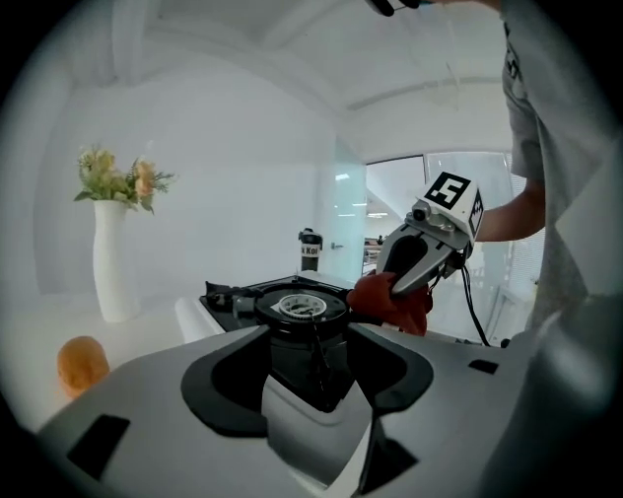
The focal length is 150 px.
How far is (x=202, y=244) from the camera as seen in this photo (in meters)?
0.801

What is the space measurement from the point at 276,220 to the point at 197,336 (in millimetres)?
1107

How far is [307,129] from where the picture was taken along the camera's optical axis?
4.174ft

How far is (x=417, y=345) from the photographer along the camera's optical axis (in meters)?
0.051

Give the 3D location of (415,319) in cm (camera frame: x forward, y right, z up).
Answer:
(15.5, 13.1, -8.8)

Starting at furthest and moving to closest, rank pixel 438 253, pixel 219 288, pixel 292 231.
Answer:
pixel 292 231 → pixel 219 288 → pixel 438 253

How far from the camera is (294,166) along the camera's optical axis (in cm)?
122.0

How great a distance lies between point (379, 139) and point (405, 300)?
2.626 m

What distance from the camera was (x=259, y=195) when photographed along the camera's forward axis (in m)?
1.039

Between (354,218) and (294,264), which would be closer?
(294,264)

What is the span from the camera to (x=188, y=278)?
0.752 meters

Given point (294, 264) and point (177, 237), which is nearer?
point (177, 237)

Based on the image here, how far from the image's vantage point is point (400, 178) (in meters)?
2.069

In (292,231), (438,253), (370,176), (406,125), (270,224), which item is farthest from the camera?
(370,176)

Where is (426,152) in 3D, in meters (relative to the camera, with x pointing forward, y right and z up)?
(1.523, 1.558, 1.318)

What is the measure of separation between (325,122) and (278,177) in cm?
106.1

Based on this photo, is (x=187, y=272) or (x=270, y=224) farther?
(x=270, y=224)

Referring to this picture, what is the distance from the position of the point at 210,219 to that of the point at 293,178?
2.487 feet

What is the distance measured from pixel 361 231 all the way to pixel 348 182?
751mm

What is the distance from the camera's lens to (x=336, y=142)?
1.609m

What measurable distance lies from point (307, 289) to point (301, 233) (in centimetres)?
39.3

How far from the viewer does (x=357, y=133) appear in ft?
6.702

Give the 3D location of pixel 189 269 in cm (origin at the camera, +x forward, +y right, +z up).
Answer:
(75.5, -74.1, -12.5)
